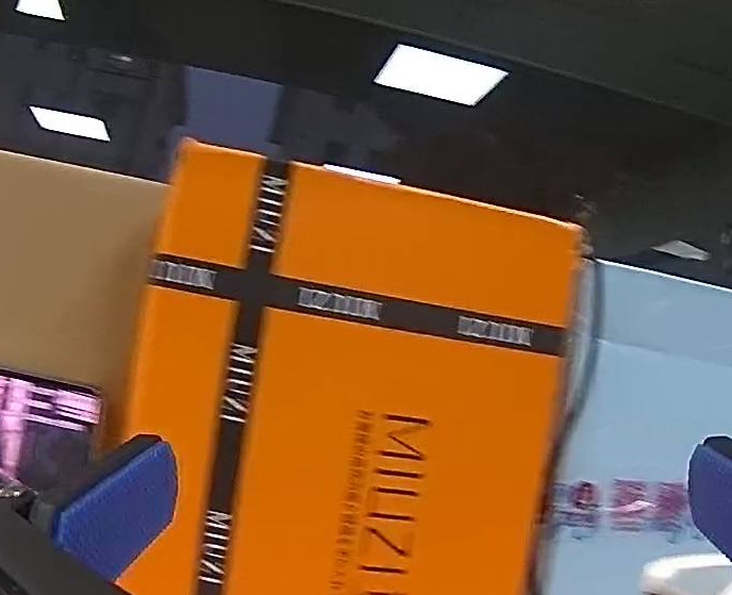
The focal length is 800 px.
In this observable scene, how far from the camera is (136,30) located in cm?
233.4

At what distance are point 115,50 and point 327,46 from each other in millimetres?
684

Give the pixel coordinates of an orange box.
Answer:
(365, 400)

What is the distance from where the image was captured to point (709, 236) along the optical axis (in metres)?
2.855

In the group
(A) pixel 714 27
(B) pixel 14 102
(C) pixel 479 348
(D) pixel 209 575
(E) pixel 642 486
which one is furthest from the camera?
(A) pixel 714 27

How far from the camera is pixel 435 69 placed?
262.7cm

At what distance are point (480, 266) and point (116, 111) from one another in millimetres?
2206

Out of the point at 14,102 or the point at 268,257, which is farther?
the point at 14,102

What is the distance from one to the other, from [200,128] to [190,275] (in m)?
2.185

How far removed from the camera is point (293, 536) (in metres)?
0.354

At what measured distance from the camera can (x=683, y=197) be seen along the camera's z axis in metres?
2.856

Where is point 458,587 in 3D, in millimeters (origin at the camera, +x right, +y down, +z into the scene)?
(43, 142, 372)

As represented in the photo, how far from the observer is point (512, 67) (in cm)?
264.9

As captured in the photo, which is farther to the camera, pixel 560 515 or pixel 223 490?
pixel 560 515

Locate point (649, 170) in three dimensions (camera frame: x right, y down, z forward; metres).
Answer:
(1.057, -0.470, 2.832)

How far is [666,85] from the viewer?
2682mm

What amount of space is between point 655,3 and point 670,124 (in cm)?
50.1

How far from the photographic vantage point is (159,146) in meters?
2.396
